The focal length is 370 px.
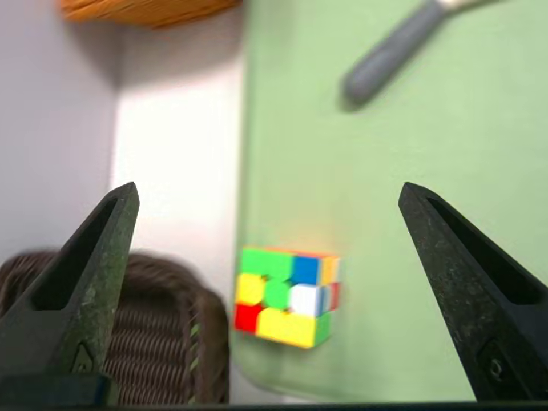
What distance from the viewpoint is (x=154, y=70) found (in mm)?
389

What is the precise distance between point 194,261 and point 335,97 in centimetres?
18.8

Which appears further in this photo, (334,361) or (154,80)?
(154,80)

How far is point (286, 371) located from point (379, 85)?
22.4 centimetres

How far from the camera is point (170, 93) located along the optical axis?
375 millimetres

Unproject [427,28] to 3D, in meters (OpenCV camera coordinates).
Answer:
(0.105, -0.122, 0.261)

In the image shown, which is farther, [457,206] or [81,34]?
[81,34]

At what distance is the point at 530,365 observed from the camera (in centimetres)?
7.1

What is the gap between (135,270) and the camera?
0.227 m

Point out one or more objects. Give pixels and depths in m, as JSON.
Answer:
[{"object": "grey handle", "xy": [392, 60], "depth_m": 0.264}, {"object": "multicoloured puzzle cube", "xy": [285, 296], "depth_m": 0.236}]

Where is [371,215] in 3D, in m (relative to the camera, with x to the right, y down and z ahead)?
(0.070, 0.007, 0.275)

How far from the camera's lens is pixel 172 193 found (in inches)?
13.99

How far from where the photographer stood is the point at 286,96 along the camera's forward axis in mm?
315

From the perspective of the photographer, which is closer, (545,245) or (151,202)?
(545,245)

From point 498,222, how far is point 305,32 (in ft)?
0.679

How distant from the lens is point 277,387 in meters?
0.289

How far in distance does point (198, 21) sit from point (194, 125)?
0.369 ft

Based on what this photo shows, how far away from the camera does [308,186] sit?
0.975 feet
